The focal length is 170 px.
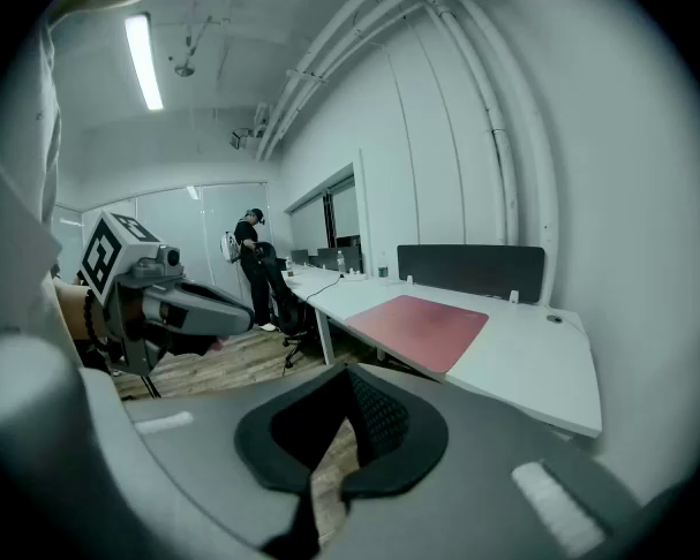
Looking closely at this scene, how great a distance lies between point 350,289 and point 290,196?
2340mm

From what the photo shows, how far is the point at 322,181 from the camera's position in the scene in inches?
71.52

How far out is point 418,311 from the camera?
2.288ft

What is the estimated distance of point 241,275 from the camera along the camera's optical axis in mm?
2726

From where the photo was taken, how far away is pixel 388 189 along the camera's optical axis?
118.2 cm

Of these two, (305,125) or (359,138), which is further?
(305,125)

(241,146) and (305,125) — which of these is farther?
(241,146)

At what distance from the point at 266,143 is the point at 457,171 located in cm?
297.8

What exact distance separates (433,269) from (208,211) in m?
3.322

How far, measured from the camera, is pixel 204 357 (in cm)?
157.2

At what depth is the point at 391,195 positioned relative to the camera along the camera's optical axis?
1.171 m

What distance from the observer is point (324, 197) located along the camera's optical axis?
2111 millimetres

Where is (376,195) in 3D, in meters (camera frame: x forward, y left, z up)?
(1.277, -0.208, 0.663)

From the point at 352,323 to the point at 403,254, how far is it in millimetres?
619

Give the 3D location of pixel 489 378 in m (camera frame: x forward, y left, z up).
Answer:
(0.304, -0.319, -0.225)

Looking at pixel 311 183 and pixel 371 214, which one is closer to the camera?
pixel 371 214

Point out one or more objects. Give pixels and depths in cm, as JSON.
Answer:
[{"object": "mat", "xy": [420, 318], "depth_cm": 63.8}]

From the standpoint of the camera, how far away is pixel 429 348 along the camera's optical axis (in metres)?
0.457
